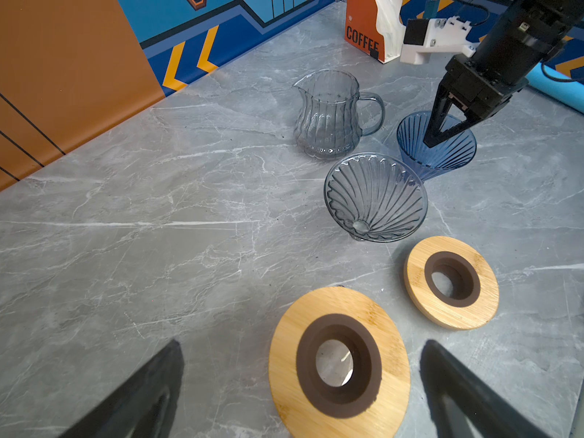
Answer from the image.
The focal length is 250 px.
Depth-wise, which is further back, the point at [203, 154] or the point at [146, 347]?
point at [203, 154]
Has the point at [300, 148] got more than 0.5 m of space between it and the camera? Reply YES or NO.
NO
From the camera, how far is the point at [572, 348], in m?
0.257
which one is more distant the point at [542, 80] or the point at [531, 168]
point at [542, 80]
